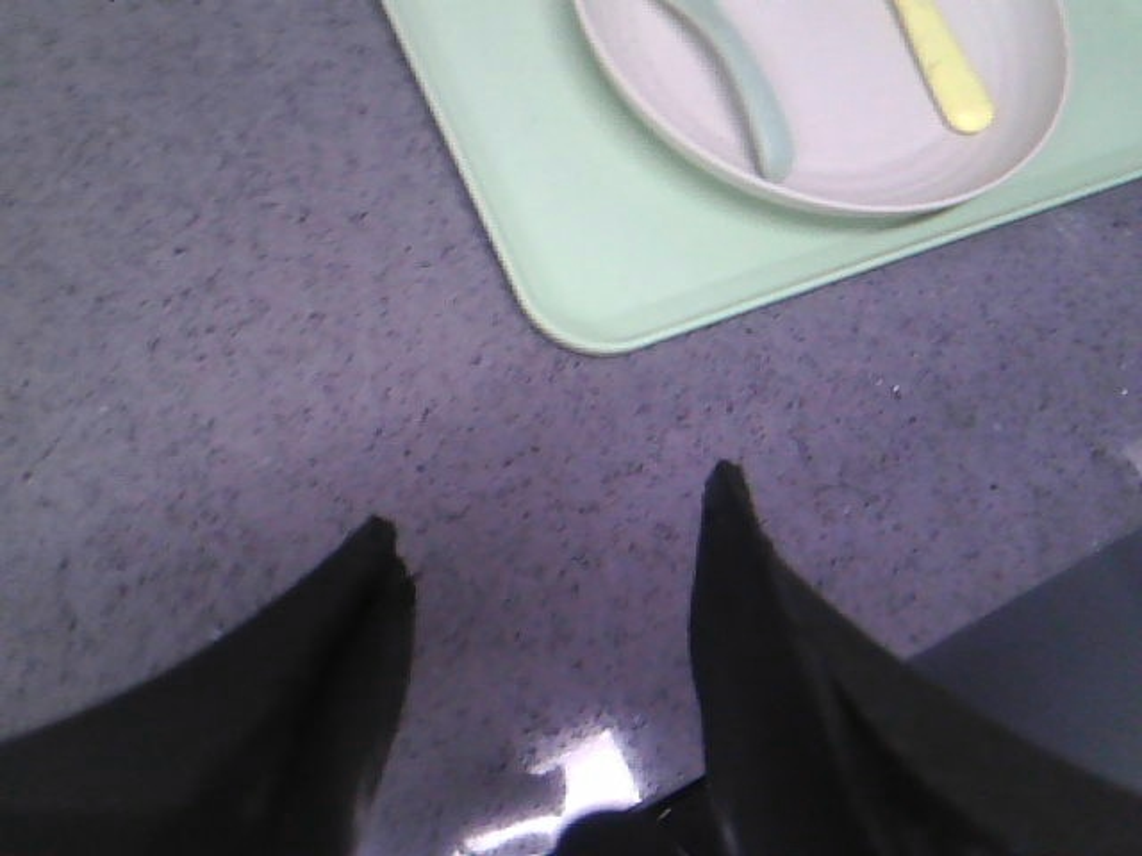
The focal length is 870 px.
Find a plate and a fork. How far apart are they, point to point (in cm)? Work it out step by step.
Plate: pixel (839, 107), depth: about 39.0 cm
Fork: pixel (941, 66), depth: about 39.3 cm
Gap across the image: about 5.0 cm
Depth gap = 39.3 - 39.0 = 0.3 cm
Total distance = sqrt(gap across the image^2 + depth gap^2) = sqrt(5.0^2 + 0.3^2) = 5.0 cm
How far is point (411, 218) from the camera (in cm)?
34.0
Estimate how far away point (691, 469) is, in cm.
32.4
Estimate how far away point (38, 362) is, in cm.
29.8
